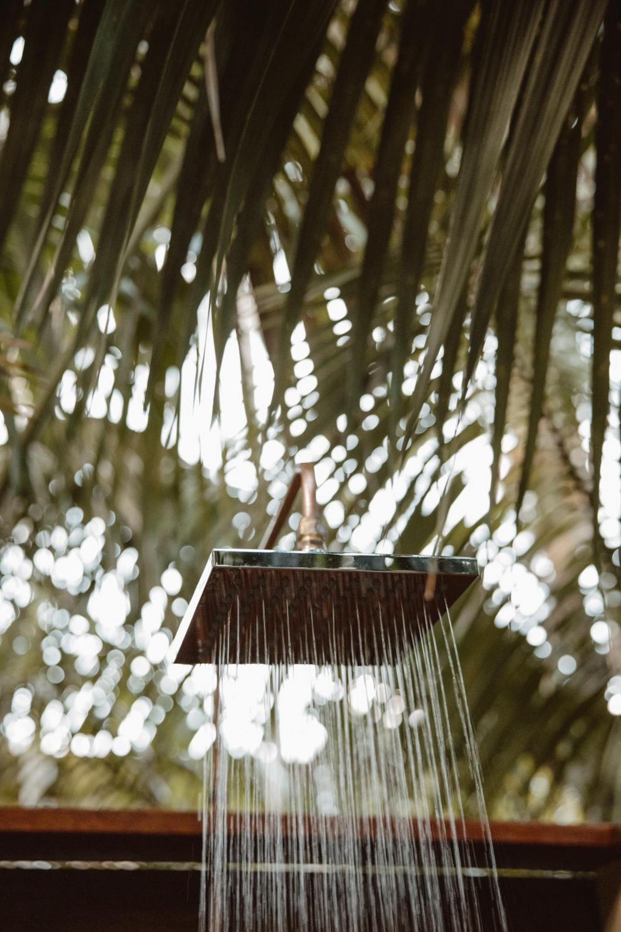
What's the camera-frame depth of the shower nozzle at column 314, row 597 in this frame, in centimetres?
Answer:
Around 108.2 cm.
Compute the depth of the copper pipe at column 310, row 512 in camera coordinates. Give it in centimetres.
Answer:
Its depth is about 117.6 cm.
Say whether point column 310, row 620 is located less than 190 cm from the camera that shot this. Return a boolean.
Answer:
true
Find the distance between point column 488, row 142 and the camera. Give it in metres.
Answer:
Around 0.763 m.
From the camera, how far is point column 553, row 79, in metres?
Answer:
I'd estimate 0.774 m.
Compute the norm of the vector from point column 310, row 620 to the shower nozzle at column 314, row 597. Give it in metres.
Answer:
I get 0.041 m.
